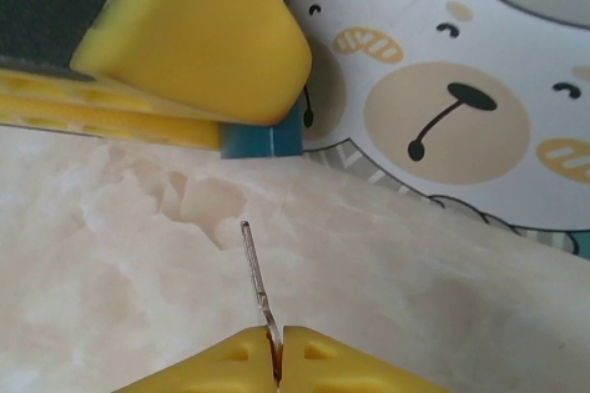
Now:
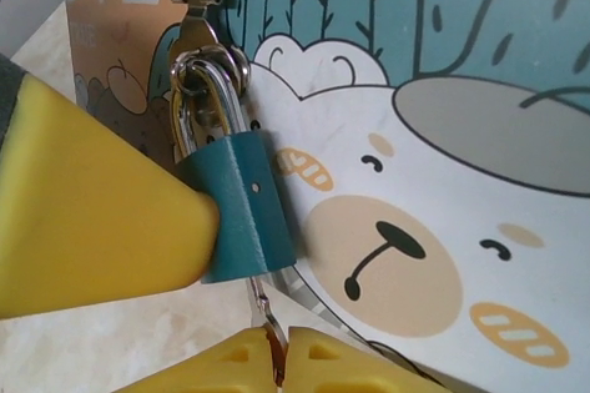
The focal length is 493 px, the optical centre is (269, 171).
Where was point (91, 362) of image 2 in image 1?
[16, 177]
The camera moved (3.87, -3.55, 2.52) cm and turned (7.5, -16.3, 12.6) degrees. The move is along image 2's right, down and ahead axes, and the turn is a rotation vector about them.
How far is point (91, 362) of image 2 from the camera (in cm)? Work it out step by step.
In image 1: (16, 177)
Lens distortion: small
Corrected for the turn = (16, 177) rotated by (-7.5, 16.3, -12.6) degrees = (184, 275)
Parallax in x = 184 - 91 = 93 px
Pixels from centre = 184 - 269 = -85 px
Depth = (focal length × move right - pixels from centre × move ahead) / parallax = (493 × 3.87 - (-85) × 2.52) / 93 = (1907.91 - (-214.2)) / 93 = 2122.11 / 93 = 22.8 cm
